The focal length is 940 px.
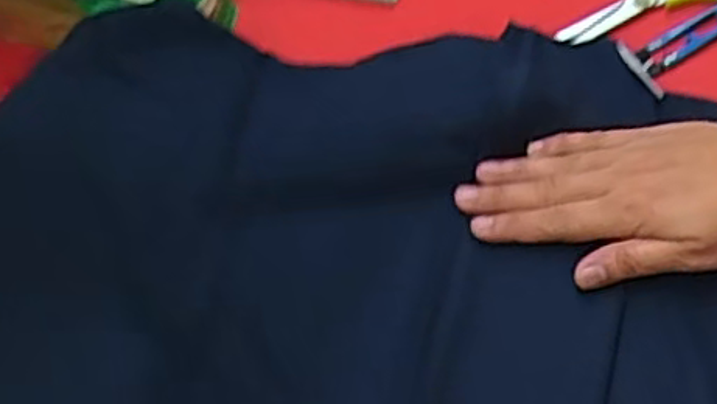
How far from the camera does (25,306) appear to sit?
525 millimetres

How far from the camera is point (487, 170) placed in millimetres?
556

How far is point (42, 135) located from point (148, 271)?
97 mm

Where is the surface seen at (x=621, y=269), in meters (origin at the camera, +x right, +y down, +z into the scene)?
(0.145, 0.038, 0.509)

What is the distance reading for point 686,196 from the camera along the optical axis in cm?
49.3

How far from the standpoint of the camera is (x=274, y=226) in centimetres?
55.0

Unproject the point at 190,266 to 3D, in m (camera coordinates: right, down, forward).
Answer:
(-0.092, 0.036, 0.543)

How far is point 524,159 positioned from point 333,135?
11.6cm

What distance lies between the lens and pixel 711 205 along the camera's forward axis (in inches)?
19.02

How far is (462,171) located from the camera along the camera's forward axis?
0.562 meters

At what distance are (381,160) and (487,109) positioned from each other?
72mm

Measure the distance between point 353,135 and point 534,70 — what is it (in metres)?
0.120

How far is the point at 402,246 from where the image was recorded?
0.550 m

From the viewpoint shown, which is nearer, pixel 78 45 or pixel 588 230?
pixel 588 230

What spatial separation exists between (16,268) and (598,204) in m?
0.317

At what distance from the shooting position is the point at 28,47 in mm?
674

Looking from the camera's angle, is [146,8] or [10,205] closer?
[10,205]

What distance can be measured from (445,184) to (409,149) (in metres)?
0.030

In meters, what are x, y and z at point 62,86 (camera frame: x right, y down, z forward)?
(-0.168, -0.067, 0.565)

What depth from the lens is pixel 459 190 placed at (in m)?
0.559

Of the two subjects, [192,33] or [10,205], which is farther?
[192,33]
